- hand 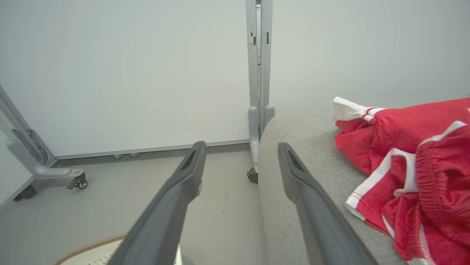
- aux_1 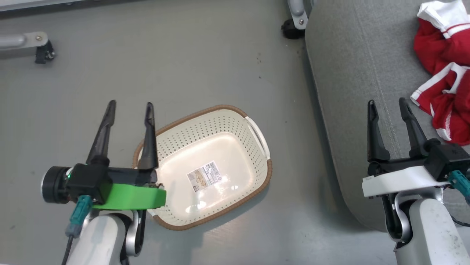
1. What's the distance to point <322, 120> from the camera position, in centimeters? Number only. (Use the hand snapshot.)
38.7
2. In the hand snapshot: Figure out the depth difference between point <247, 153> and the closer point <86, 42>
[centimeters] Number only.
31.6
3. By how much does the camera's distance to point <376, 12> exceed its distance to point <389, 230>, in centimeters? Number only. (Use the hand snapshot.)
38.9
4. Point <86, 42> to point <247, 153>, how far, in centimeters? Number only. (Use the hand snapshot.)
76.5
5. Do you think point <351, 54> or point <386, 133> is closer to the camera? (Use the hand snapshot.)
point <386, 133>
